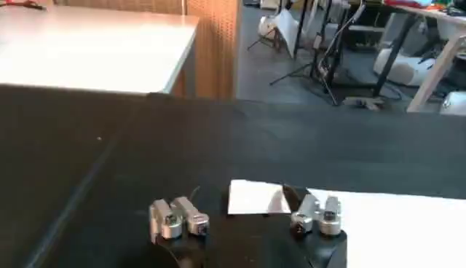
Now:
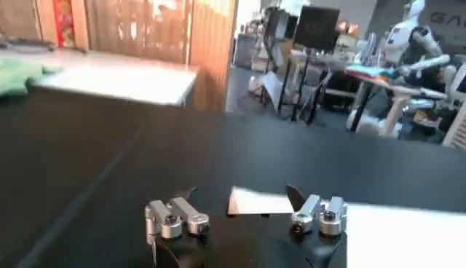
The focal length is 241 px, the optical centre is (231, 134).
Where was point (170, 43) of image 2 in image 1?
out of view
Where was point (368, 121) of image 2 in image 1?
[402, 61]
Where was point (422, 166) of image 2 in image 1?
out of view
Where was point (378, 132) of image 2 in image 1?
[412, 74]
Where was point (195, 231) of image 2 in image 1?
moved
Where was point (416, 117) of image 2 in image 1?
[460, 52]
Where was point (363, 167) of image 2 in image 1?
out of view
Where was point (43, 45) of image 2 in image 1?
out of view
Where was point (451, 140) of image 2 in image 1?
out of view
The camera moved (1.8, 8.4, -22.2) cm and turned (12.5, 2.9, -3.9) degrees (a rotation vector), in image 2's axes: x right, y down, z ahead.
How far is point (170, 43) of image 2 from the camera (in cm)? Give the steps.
In image 1: out of view, so can't triangulate
Estimated depth ≈ 120.9 cm
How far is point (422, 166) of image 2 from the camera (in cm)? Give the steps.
In image 1: out of view, so can't triangulate
Estimated depth ≈ 48.6 cm
